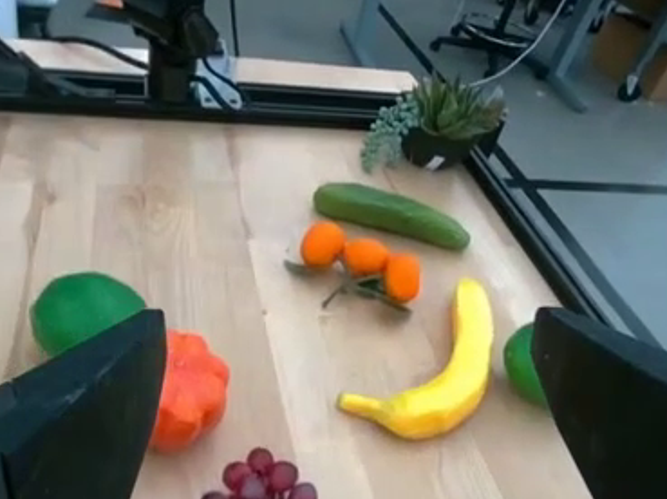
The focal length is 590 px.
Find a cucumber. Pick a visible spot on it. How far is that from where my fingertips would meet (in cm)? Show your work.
Where the fingertips would meet: pixel (348, 330), depth ≈ 10.9 cm
Cucumber: pixel (347, 201), depth ≈ 58.9 cm
Forward = object depth − fingertip depth = 58.9 − 10.9 = 48.0 cm
Right of the fingertips ≈ 4.6 cm
Down from the fingertips ≈ -4.8 cm
Distance = √(forward² + right² + down²) = √(48.0² + 4.6² + (-4.8)²) = 48.5 cm
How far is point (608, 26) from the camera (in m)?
3.319
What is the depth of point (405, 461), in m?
0.412
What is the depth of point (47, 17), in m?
2.551
